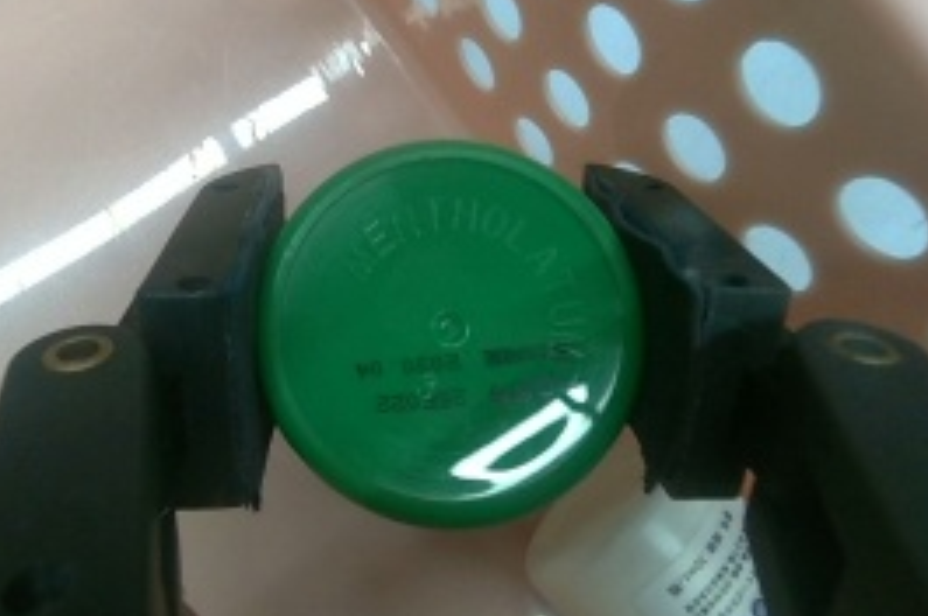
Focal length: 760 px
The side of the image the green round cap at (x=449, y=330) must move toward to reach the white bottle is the right.
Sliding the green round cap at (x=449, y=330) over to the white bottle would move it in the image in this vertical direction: down.
